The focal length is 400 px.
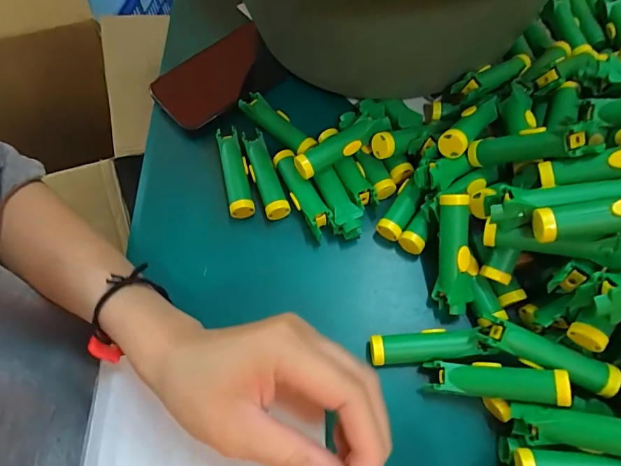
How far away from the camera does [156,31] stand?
841mm

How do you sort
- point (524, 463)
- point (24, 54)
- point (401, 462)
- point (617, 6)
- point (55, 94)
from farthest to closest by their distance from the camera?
point (55, 94) > point (24, 54) > point (617, 6) > point (401, 462) > point (524, 463)

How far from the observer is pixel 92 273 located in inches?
10.29

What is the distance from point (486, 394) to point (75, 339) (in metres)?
0.30

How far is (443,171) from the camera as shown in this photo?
28.7 cm

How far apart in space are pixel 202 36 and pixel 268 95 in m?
0.17

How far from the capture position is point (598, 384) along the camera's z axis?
236 mm

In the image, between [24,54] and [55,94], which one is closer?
[24,54]

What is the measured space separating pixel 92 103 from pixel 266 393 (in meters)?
0.98

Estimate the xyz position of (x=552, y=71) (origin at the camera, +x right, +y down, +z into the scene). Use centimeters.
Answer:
(18.5, -12.3, 30.8)

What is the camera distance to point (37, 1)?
74.3 cm

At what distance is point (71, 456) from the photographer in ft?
0.96

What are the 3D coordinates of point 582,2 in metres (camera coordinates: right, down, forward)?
(0.268, -0.227, 0.396)

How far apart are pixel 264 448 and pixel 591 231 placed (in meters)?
0.21

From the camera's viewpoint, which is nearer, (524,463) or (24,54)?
(524,463)

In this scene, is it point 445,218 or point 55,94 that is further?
point 55,94

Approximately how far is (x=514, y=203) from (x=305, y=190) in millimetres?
148

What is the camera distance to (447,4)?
0.782 ft

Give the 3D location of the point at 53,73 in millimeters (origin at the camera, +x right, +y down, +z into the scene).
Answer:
(-559, -347, 875)

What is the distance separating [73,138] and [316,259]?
960 mm

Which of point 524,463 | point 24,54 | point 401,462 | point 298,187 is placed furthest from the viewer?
point 24,54

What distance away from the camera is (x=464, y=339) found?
265 mm

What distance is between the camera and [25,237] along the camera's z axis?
0.27 m
